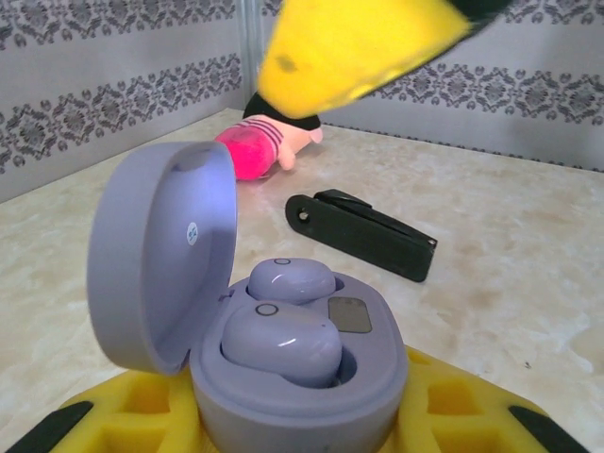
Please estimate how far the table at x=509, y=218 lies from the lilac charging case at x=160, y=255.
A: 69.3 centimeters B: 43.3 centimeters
B
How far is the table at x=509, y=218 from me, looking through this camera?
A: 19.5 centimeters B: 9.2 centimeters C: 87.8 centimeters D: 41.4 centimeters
D
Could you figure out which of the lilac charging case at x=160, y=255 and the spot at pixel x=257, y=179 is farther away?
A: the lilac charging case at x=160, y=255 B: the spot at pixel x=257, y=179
B
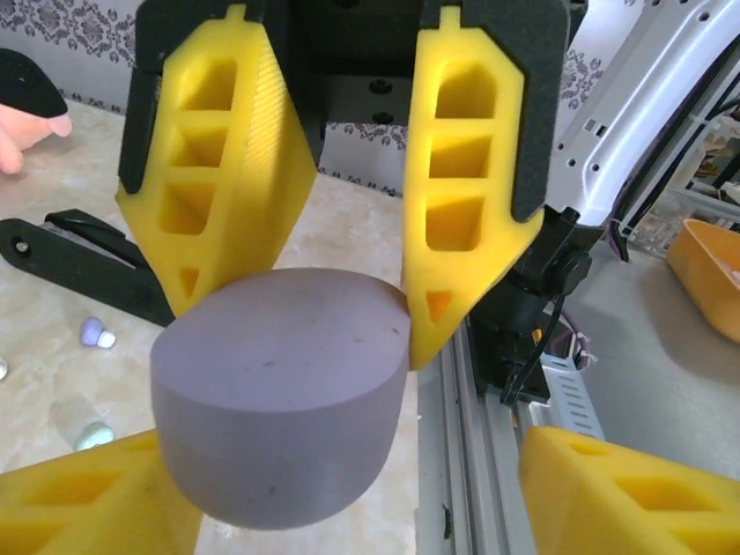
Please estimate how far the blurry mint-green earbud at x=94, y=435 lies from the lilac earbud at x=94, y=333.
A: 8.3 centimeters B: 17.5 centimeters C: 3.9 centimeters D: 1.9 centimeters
A
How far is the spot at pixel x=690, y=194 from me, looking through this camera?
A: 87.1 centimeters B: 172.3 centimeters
A
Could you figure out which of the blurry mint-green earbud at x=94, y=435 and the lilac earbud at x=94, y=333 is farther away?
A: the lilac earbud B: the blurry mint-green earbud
A
